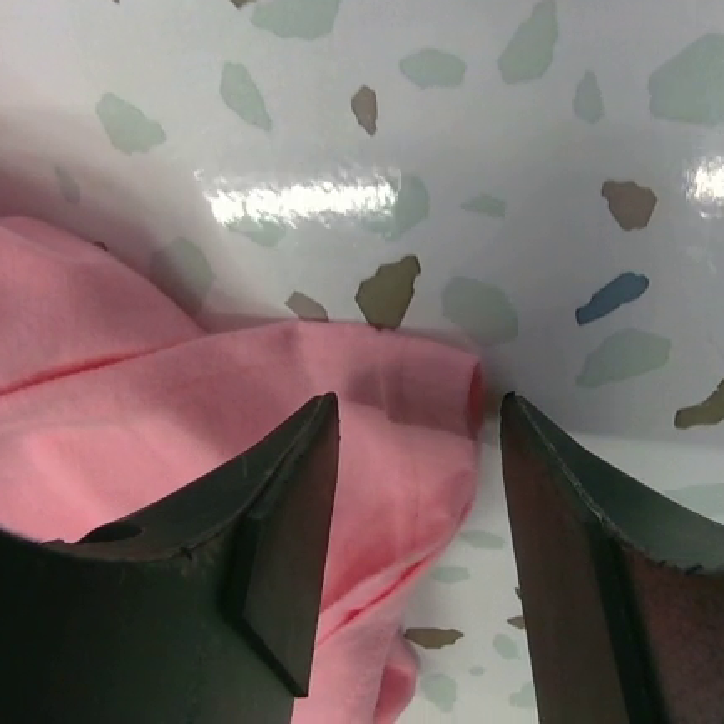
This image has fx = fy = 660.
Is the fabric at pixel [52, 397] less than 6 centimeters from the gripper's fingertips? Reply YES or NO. NO
